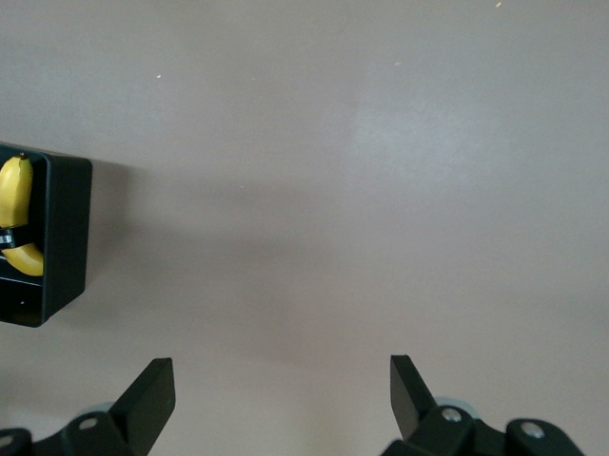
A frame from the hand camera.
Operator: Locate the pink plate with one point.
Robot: not in this picture
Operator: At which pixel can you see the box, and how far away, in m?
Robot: column 59, row 237, 0.502 m
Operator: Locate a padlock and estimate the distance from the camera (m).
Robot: not visible
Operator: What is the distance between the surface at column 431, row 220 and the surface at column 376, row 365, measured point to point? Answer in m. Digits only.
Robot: 0.248
